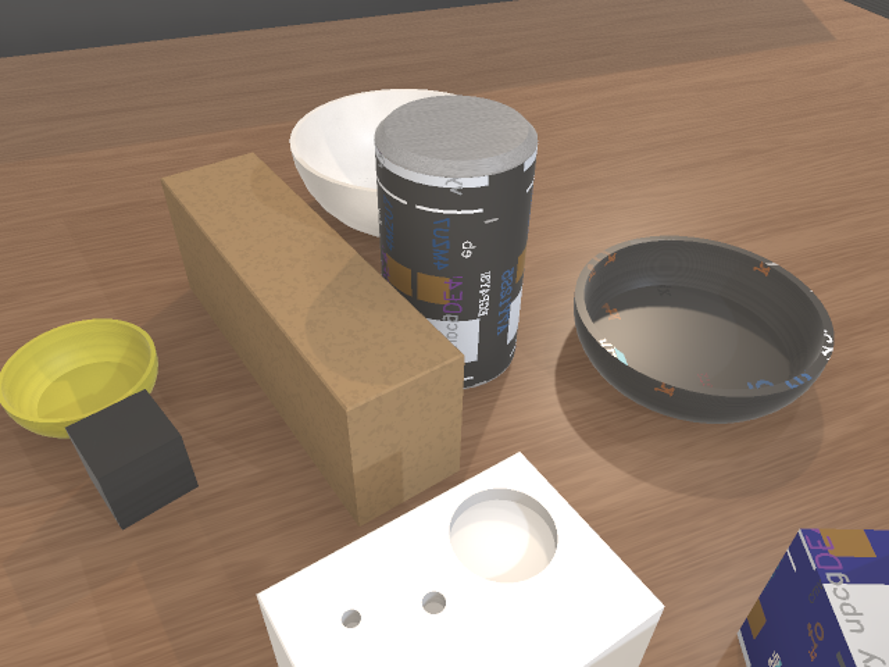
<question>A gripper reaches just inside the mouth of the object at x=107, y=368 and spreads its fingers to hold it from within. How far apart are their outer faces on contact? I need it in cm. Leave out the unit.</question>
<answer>6</answer>
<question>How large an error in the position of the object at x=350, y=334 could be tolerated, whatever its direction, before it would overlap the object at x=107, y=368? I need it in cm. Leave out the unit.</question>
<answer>3</answer>
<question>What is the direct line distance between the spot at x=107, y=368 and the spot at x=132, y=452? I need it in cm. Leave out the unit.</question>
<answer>9</answer>
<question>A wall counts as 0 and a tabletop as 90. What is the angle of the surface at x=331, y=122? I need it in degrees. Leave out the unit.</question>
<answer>13</answer>
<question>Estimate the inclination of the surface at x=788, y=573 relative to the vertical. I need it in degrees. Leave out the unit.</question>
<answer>0</answer>
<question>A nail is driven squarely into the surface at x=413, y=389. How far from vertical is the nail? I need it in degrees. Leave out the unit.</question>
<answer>90</answer>
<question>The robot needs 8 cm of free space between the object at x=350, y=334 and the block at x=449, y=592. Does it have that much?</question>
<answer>no</answer>
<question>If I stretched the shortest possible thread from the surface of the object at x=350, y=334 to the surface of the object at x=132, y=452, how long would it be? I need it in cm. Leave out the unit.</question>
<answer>5</answer>
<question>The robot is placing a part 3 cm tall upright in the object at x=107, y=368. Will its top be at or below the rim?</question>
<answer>no</answer>
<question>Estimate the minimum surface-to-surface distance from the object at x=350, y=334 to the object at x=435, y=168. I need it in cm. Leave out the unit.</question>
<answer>1</answer>
